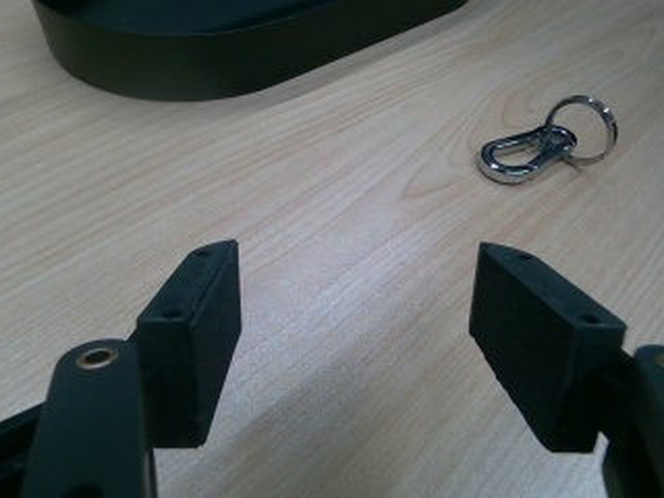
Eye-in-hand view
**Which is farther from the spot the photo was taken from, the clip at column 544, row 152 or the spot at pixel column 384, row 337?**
clip at column 544, row 152

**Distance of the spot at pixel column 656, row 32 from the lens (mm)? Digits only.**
297

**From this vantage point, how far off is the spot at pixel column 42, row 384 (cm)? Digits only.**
11.9

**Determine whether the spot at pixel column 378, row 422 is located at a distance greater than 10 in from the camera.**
No

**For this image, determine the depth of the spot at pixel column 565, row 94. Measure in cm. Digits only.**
23.8

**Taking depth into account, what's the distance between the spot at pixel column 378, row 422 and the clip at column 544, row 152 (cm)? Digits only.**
13.7

